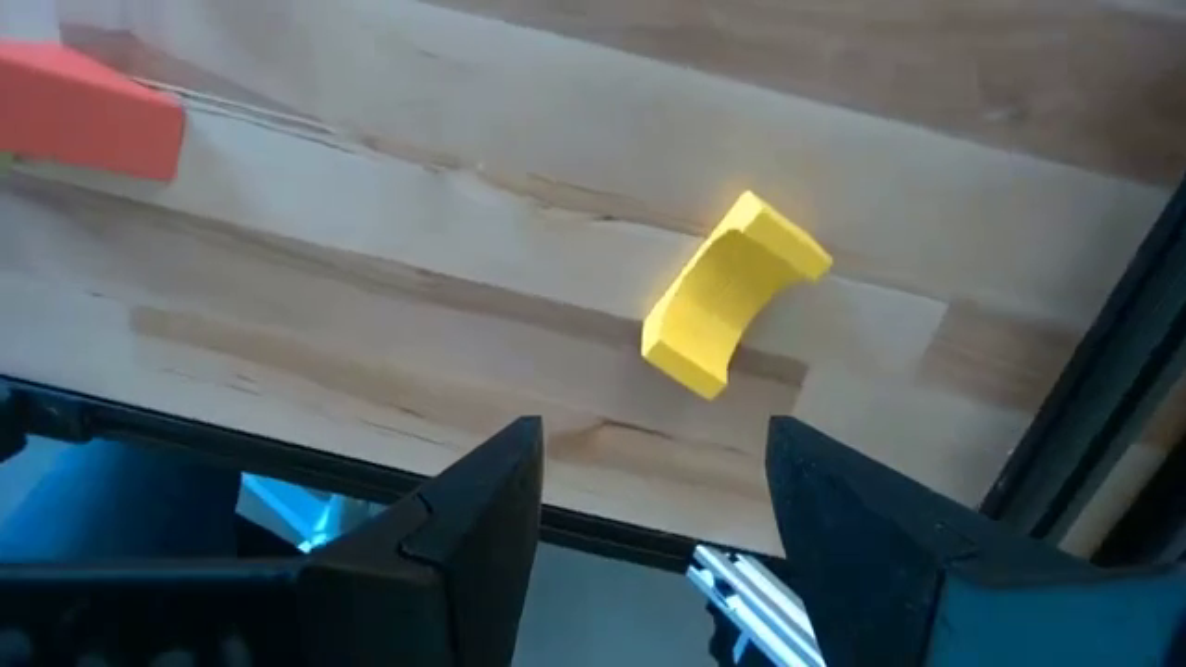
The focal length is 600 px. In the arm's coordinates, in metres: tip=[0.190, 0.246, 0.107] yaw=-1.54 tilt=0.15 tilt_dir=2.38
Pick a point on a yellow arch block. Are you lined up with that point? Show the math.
Yellow arch block: at (760, 252)
Spot straight below the gripper: (669, 240)
Offset right in the image ≈ 0.030 m
Offset up in the image ≈ 0.002 m
Image right, in the arm's axes = (cos(yaw), sin(yaw)) = (cos(-1.54), sin(-1.54)) = (0.031, -1.000)
Image up, in the arm's axes = (-sin(yaw), cos(yaw)) = (1.000, 0.031)
Move = offset right × image right + offset up × image up = 0.030 × (0.031, -1.000) + 0.002 × (1.000, 0.031) = (0.003, -0.030) m
New position = tip + move = (0.190, 0.246) + (0.003, -0.030) = (0.193, 0.216) m
Distance to move = √(0.003² + (-0.030)²) = 0.030 m
Lined up (within 0.02 m)? 0.030 ≥ 0.02, so no
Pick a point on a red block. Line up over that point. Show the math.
Red block: at (84, 119)
Spot straight below the gripper: (669, 240)
Offset right in the image ≈ -0.189 m
Offset up in the image ≈ 0.043 m
Image right, in the arm's axes = (cos(yaw), sin(yaw)) = (cos(-1.54), sin(-1.54)) = (0.031, -1.000)
Image up, in the arm's axes = (-sin(yaw), cos(yaw)) = (1.000, 0.031)
Move = offset right × image right + offset up × image up = -0.189 × (0.031, -1.000) + 0.043 × (1.000, 0.031) = (0.037, 0.190) m
New position = tip + move = (0.190, 0.246) + (0.037, 0.190) = (0.227, 0.436) m
Distance to move = √(0.037² + 0.190²) = 0.194 m
Lined up to begin with (within 0.02 m)? 0.194 ≥ 0.02, so no
